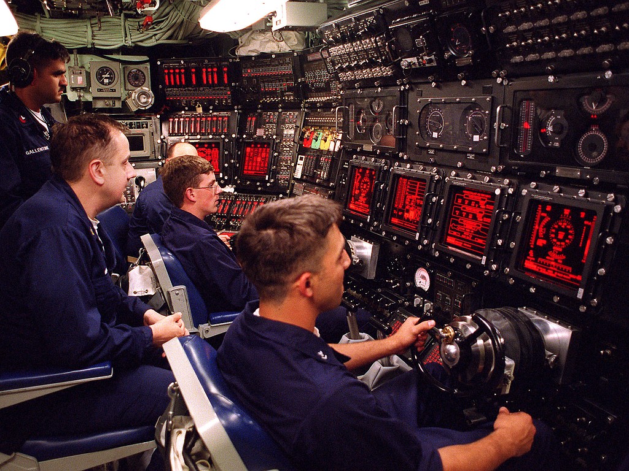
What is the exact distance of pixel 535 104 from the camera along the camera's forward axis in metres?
2.12

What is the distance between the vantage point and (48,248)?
5.72ft

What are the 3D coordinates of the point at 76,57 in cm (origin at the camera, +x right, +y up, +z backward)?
(-245, 183, -510)

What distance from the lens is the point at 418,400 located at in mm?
1740

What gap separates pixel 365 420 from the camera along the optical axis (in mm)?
1156

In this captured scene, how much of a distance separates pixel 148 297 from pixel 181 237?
0.36 meters

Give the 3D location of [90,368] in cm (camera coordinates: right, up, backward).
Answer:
(-78, -47, -174)

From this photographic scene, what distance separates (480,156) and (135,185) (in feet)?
12.9

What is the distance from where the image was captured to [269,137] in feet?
16.1

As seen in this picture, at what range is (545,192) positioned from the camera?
2.05 meters

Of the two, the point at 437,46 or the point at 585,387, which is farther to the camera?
the point at 437,46

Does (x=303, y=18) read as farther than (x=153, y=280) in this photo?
Yes

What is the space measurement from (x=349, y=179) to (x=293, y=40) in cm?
167

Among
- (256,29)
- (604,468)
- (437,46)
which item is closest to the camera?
(604,468)

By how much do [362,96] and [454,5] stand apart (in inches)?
41.1

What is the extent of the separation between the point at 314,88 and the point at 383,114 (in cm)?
143

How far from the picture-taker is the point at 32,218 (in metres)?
1.78

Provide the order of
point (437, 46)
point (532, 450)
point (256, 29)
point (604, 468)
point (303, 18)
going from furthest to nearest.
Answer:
point (256, 29), point (303, 18), point (437, 46), point (604, 468), point (532, 450)

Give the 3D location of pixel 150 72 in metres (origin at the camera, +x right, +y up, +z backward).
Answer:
(-1.77, 1.76, -5.36)

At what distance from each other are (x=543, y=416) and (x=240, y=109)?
4.17 meters

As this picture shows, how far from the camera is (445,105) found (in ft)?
8.62

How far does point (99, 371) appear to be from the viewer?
1745 millimetres
